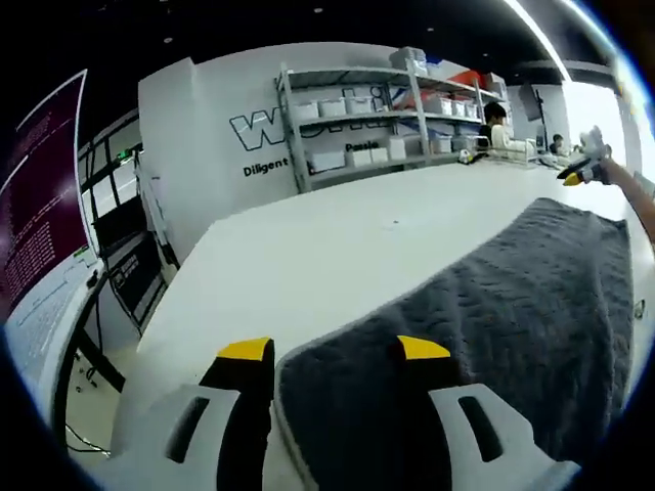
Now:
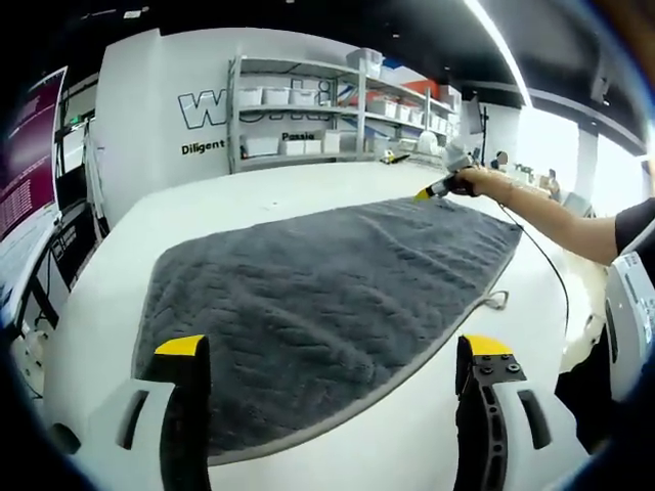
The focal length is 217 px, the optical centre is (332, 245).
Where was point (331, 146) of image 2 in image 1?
[397, 153]
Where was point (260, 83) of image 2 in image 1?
[313, 96]
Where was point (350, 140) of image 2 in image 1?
[414, 144]
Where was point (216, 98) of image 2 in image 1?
[270, 117]
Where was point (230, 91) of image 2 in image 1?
[284, 108]
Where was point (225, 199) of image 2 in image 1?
[326, 220]
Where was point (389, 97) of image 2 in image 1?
[440, 94]
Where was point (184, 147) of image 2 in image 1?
[246, 169]
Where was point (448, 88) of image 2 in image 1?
[491, 75]
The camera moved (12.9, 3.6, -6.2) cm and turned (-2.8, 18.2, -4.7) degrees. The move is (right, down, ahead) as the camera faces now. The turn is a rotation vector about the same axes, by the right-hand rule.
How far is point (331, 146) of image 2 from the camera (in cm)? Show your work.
Match in image 1: (397, 153)
Lens distortion: too large to triangulate
Estimated depth ≈ 259.3 cm
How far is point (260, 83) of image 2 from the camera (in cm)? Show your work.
Match in image 1: (313, 96)
Lens distortion: too large to triangulate
Estimated depth ≈ 205.1 cm
